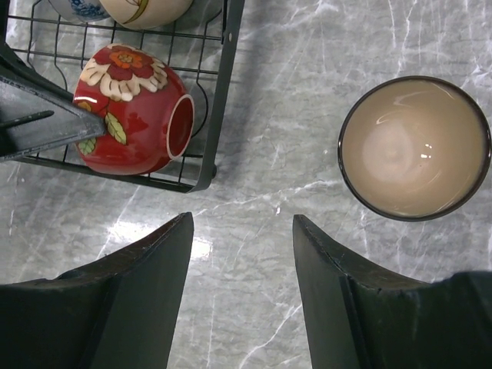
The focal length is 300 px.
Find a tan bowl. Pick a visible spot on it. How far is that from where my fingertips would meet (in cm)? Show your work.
Where the fingertips would meet: pixel (240, 220), depth ≈ 14.9 cm
Tan bowl: pixel (135, 14), depth ≈ 27.5 cm
Ahead = object depth - fingertip depth = 27.5 - 14.9 = 12.6 cm
Right of the fingertips ≈ -10.1 cm
Down from the fingertips ≈ -17.3 cm
Total distance = √(ahead² + right² + down²) = √(12.6² + (-10.1)² + (-17.3)²) = 23.7 cm
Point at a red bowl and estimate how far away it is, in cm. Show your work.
Position in the image: (146, 107)
Edges: (133, 48), (133, 174)
Size in the image = 174 - 48 = 126 px
Real size ≈ 10.3 cm
Distance = focal length × real size / size in the image = 300 × 10.3 / 126 = 24.5 cm
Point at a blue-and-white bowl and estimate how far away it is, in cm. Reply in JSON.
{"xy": [74, 11], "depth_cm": 28.8}
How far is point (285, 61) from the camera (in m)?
0.333
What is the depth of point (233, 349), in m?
0.352
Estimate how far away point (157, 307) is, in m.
0.097
